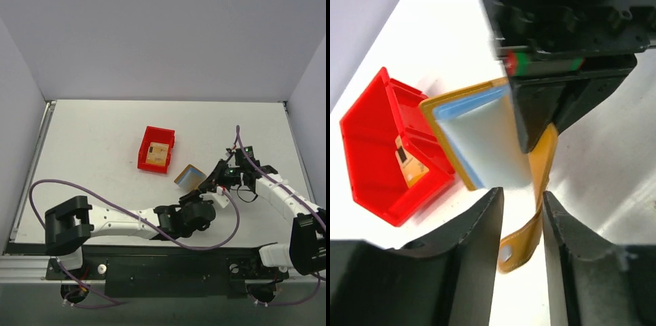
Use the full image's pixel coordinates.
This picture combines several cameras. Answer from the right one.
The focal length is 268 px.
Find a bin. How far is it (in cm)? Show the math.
Pixel: (375, 136)
Edges: (367, 87), (413, 212)
Apparent size = √((413 - 367)² + (212 - 87)²) = 133 px
True size ≈ 18.5 cm
Distance from the camera = focal length × true size / apparent size = 268 × 18.5 / 133 = 37.3 cm
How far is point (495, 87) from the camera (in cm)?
18.8
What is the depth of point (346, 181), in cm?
50.9
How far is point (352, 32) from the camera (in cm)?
52.3
